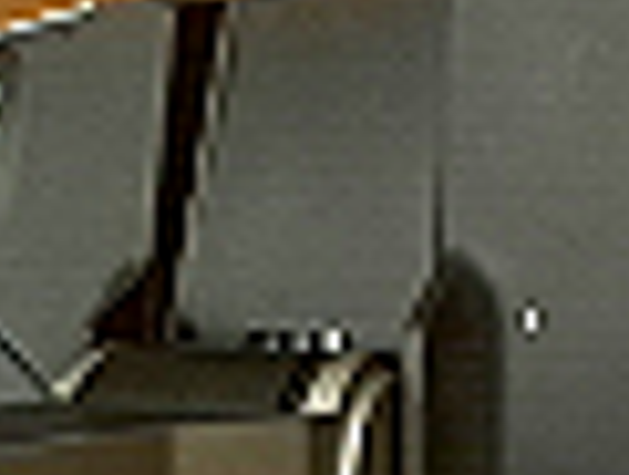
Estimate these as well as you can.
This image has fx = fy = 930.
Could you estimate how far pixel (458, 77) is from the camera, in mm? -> About 500 mm.
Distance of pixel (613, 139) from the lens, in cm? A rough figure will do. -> About 45 cm.
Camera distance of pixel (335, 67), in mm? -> About 594 mm.
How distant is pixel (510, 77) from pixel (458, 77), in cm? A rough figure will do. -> About 3 cm.
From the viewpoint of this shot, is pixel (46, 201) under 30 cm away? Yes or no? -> No.
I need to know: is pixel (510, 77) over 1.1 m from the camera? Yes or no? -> No.
